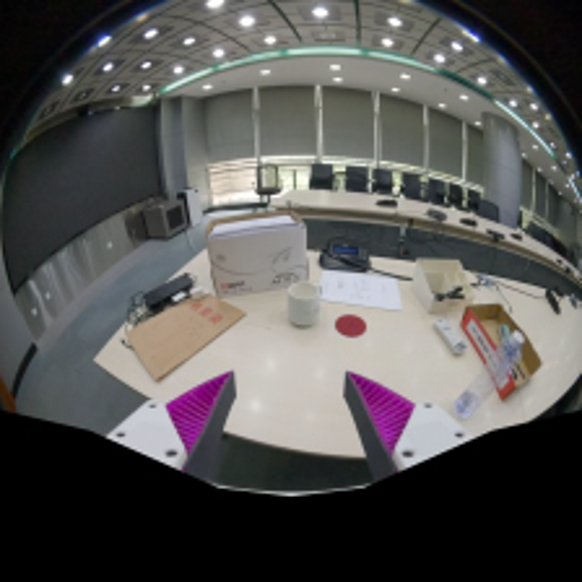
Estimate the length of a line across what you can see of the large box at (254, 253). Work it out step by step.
Physical size ≈ 30.4 cm
Edges: (209, 259), (304, 247)
Apparent size = √((304 - 209)² + (259 - 247)²) = 96 px
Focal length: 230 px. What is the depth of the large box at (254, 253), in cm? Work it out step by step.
Distance = focal length × physical size / apparent size = 230 × 30.4 / 96 = 72.8 cm
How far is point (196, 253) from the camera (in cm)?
324.5
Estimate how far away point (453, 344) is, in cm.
50.4
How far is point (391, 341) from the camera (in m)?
0.568
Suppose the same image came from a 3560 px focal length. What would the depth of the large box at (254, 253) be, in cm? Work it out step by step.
Distance = focal length × physical size / apparent size = 3560 × 30.4 / 96 = 1127.3 cm
